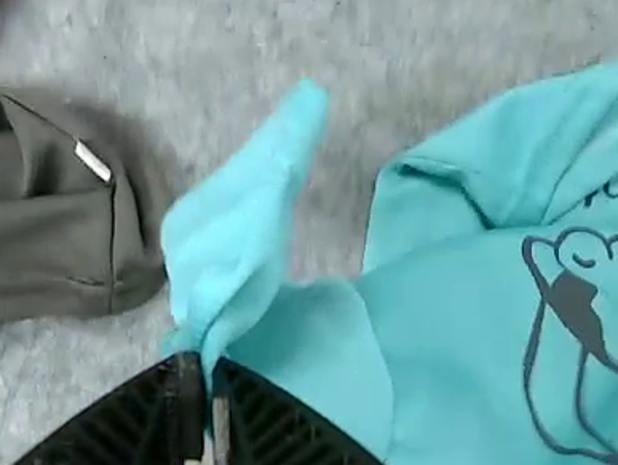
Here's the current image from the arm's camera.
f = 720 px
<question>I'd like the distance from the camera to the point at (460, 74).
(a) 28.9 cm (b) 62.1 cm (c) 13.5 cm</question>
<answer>a</answer>
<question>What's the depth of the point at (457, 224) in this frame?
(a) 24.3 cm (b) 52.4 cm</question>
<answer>a</answer>
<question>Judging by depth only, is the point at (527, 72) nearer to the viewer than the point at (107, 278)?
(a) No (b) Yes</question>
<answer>a</answer>
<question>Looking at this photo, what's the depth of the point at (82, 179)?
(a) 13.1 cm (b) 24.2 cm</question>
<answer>b</answer>
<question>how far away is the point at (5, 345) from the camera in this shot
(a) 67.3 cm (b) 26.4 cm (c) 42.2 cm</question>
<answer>b</answer>
